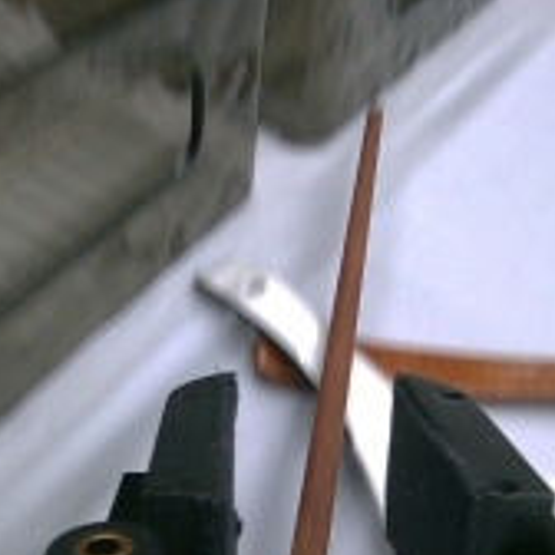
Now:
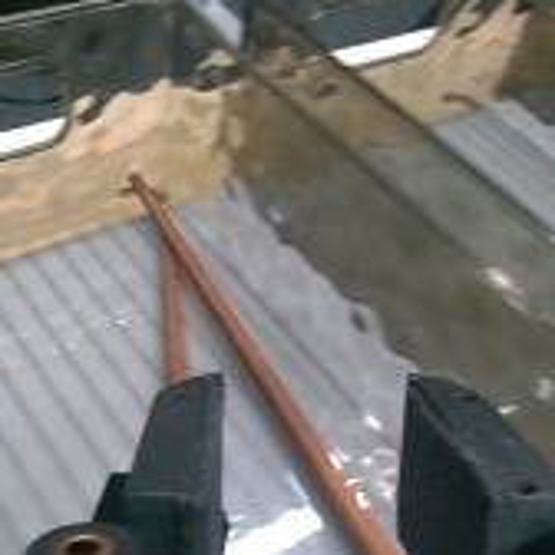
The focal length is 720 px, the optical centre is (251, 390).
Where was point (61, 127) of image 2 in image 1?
out of view
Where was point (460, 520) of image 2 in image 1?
on the gripper
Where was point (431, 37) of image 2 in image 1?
out of view
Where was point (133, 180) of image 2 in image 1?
out of view
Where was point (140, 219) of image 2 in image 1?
out of view
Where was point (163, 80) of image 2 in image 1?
out of view
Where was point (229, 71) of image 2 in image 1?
out of view
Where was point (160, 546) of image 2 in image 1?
on the gripper
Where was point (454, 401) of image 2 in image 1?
on the gripper
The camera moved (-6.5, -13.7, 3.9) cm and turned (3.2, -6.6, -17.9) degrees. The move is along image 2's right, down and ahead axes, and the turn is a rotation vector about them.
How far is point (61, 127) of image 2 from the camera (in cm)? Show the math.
Same point in image 1: out of view, so can't triangulate
Estimated depth: about 24.2 cm
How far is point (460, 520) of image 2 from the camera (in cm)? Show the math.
Same point in image 1: it moves with the camera, so can't triangulate
Estimated depth: about 8.2 cm
